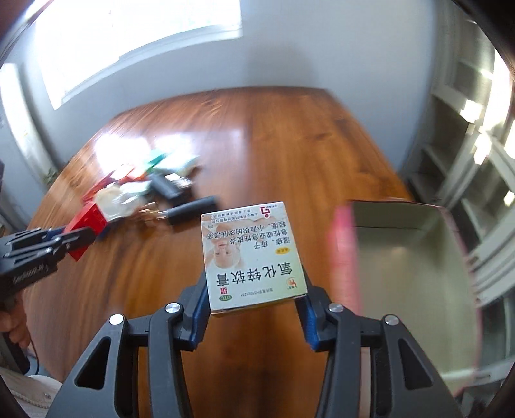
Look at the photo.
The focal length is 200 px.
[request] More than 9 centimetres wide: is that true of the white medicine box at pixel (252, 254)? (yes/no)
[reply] no
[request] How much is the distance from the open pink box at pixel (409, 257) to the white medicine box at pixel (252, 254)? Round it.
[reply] Looks like 23 centimetres.
